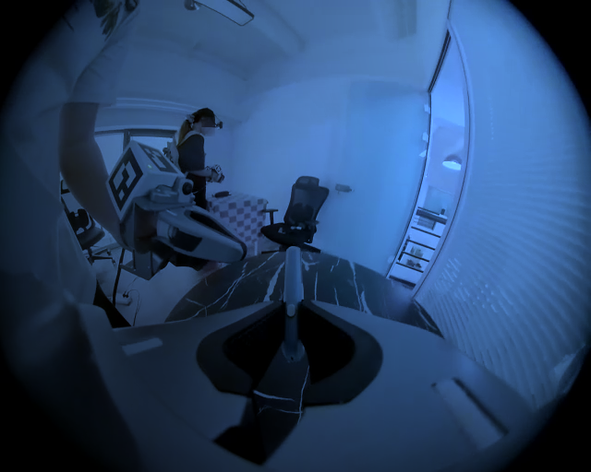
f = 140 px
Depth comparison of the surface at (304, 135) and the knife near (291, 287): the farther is the surface at (304, 135).
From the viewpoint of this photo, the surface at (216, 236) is 0.14 m away.
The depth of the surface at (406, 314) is 0.35 m.
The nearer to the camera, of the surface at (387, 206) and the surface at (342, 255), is the surface at (387, 206).
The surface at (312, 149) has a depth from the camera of 1.65 m.
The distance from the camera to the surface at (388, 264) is 1.51 m.
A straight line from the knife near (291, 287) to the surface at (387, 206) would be 1.65 m long.
